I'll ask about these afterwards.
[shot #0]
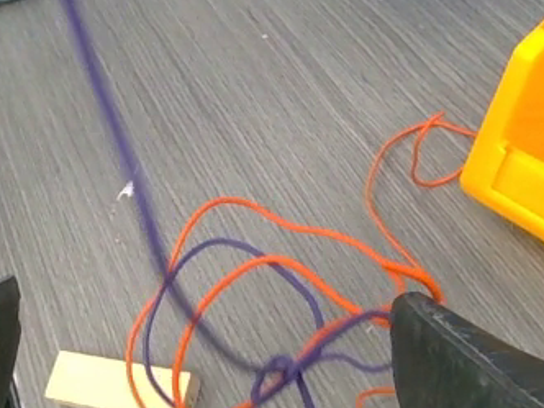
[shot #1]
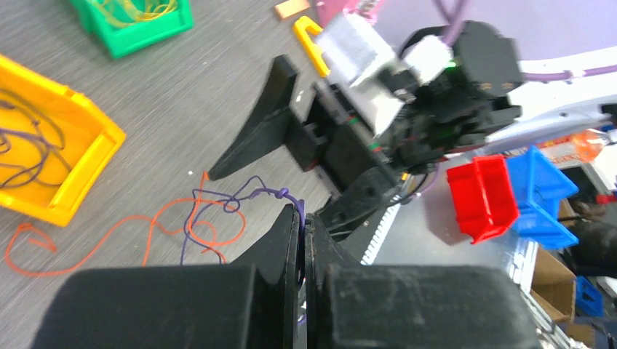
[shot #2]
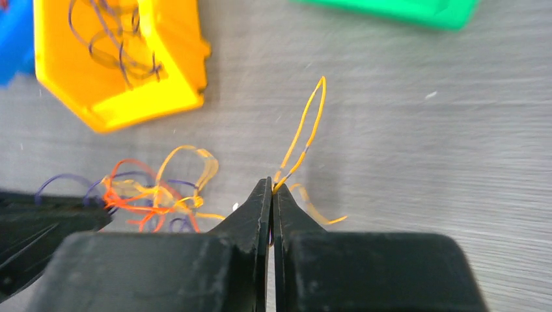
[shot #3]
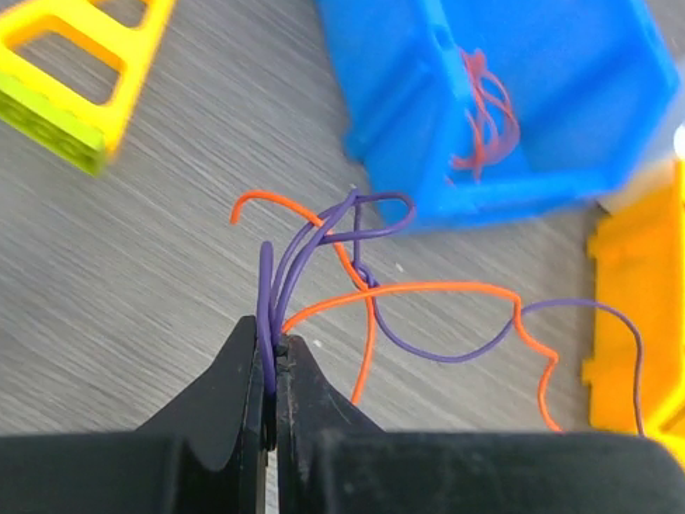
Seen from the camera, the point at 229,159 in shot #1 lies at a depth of 0.263 m.
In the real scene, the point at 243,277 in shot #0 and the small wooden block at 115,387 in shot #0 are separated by 0.083 m, point to point.
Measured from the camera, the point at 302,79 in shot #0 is 0.418 m away.
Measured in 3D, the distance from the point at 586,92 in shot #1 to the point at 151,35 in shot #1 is 0.496 m.
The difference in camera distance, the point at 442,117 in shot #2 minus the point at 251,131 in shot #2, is -0.051 m.
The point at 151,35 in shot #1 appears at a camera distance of 0.406 m.
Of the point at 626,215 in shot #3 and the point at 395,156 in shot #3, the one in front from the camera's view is the point at 395,156 in shot #3.
